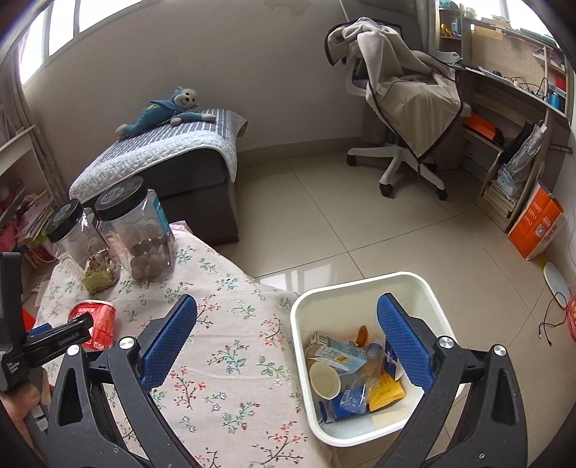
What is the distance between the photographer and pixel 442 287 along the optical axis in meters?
0.58

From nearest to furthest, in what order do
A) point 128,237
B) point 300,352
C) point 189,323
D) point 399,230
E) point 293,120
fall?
point 189,323 → point 300,352 → point 128,237 → point 399,230 → point 293,120

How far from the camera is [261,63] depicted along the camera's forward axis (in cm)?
85.0

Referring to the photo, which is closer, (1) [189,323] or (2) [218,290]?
(1) [189,323]

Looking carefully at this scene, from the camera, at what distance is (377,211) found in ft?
2.81

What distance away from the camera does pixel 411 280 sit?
1.035 ft

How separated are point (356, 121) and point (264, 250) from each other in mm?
1015

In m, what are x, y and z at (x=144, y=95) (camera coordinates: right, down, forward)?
(-0.704, -0.688, 0.755)

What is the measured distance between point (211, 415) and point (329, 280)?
1.676ft

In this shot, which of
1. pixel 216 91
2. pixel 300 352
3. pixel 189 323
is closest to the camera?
pixel 189 323

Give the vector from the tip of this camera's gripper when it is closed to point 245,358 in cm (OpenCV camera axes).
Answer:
(-5.4, 11.7, 11.4)

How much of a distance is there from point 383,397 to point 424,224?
70.1 cm

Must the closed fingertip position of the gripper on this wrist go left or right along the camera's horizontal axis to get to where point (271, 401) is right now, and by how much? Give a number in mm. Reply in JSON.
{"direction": "left", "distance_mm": 21}

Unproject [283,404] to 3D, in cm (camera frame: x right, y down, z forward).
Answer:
(-0.5, 19.2, 20.0)

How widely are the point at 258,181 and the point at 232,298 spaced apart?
835 mm

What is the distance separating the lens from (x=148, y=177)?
0.49m

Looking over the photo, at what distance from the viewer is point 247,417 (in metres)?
0.19

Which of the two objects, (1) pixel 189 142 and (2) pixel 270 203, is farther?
(2) pixel 270 203

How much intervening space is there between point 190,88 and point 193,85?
0.02 meters

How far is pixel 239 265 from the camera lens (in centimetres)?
69.4

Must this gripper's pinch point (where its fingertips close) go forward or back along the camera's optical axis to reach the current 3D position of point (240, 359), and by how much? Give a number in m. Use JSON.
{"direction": "forward", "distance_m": 0.114}

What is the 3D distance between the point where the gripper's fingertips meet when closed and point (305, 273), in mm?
544

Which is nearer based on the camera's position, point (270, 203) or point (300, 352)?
point (300, 352)

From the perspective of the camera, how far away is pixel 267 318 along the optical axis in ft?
0.95

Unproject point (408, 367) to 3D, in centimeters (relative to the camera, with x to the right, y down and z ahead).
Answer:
(4.9, 5.3, 6.9)

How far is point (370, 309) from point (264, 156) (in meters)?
1.06

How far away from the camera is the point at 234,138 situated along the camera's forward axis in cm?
77.5
